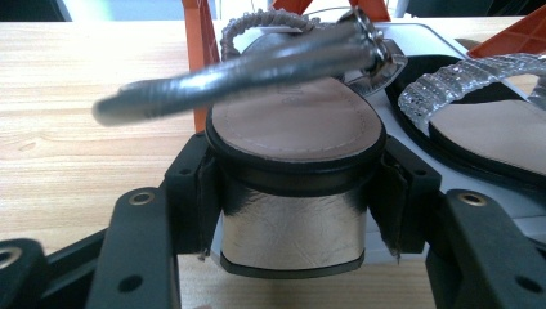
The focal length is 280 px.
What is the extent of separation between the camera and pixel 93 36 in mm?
288

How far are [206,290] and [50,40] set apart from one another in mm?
304

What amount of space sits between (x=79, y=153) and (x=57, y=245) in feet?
0.21

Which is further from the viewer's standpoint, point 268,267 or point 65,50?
point 65,50

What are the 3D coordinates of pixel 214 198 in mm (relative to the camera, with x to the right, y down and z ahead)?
(-17, 14, 85)

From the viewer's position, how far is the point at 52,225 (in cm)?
14.1

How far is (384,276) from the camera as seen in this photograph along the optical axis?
5.07 inches

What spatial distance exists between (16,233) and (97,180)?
0.04 m

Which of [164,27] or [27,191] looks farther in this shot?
[164,27]

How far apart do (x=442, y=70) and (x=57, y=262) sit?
20.3 centimetres

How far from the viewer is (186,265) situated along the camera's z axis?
13.0 cm

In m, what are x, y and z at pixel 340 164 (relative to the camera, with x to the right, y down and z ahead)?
(0.018, 0.003, 0.075)

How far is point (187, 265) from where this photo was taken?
0.13 metres

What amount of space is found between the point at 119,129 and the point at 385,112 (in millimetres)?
188

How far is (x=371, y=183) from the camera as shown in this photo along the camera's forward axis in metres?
0.09

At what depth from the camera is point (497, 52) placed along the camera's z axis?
0.23 metres

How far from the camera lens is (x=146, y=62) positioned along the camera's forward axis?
25.4cm

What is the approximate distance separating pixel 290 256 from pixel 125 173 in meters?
0.12

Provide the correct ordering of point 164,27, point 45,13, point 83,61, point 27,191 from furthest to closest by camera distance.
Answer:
point 45,13 > point 164,27 > point 83,61 > point 27,191

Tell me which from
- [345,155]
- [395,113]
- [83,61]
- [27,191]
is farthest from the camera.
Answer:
[83,61]

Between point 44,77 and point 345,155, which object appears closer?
point 345,155

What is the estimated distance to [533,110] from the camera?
0.18m

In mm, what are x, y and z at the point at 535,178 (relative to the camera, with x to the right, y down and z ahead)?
(131, 12, 138)
